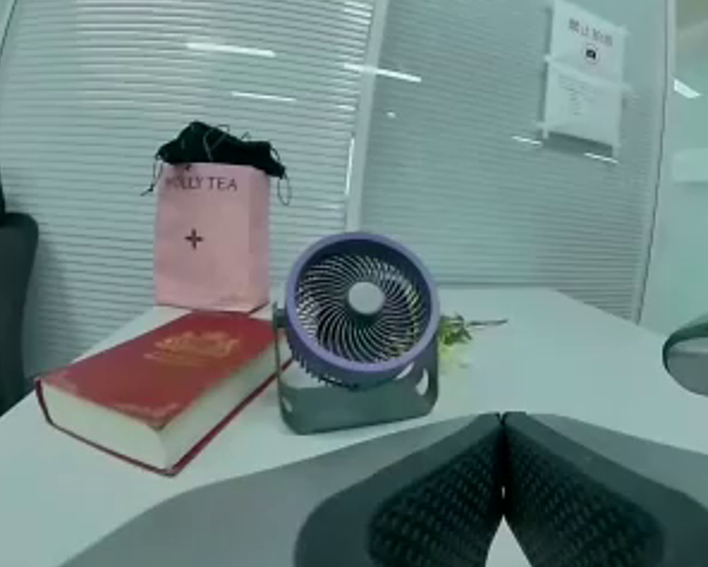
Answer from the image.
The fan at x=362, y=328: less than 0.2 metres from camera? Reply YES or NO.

NO

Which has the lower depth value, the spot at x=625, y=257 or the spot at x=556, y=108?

the spot at x=556, y=108

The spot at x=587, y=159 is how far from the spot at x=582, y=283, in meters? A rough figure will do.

0.44 metres

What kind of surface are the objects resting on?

They are resting on a white tabletop in front of a glass partition with blinds.

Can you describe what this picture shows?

A thick red book, a pink paper bag with black fabric on top, a small purple and grey fan and a sprig of greenery sit on a white table, with dark gripper fingers in the foreground.

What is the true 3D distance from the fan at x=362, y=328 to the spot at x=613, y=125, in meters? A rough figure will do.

1.16 metres

